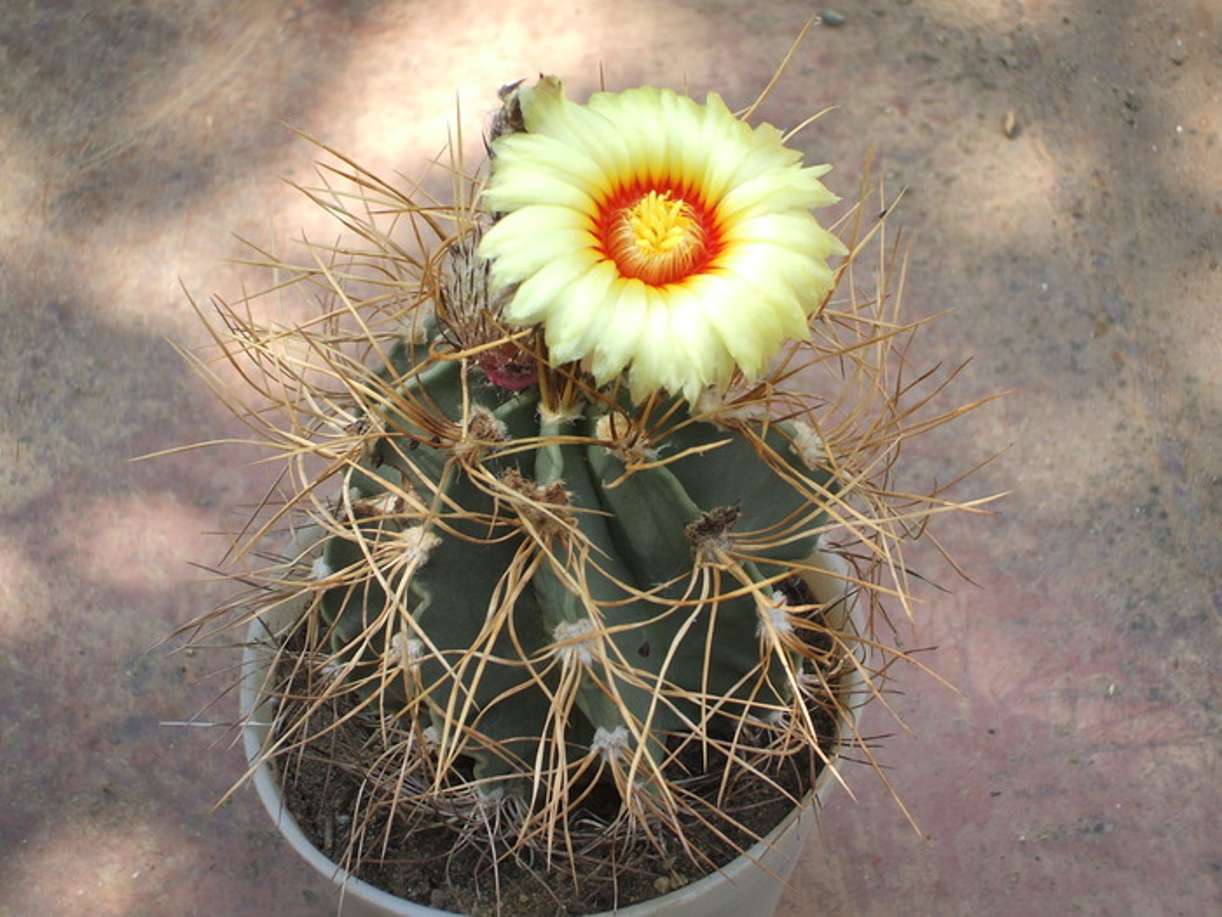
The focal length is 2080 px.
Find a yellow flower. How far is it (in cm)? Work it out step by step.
Position in the image: (655, 234)
Edges: (491, 175), (823, 297)
Size in pixels = sqrt((823 - 491)^2 + (297 - 175)^2) = 354 px
Actual size: about 6.4 cm
Depth = focal length * actual size / size in pixels = 2080 * 6.4 / 354 = 37.6 cm
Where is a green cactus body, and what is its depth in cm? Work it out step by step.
Position in the image: (562, 573)
Edges: (318, 545), (772, 598)
Size in pixels = sqrt((772 - 318)^2 + (598 - 545)^2) = 457 px
Actual size: about 9.4 cm
Depth = focal length * actual size / size in pixels = 2080 * 9.4 / 457 = 42.8 cm
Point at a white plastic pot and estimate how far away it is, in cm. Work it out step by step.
Position in the image: (690, 900)
Edges: (260, 795), (805, 842)
Size in pixels = sqrt((805 - 260)^2 + (842 - 795)^2) = 547 px
Actual size: about 12.3 cm
Depth = focal length * actual size / size in pixels = 2080 * 12.3 / 547 = 46.8 cm
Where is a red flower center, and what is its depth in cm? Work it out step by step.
Position in the image: (657, 234)
Edges: (597, 222), (718, 247)
Size in pixels = sqrt((718 - 597)^2 + (247 - 222)^2) = 124 px
Actual size: about 2.2 cm
Depth = focal length * actual size / size in pixels = 2080 * 2.2 / 124 = 36.9 cm
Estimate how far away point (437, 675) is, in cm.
43.3
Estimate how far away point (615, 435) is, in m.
0.411
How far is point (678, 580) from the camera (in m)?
0.419
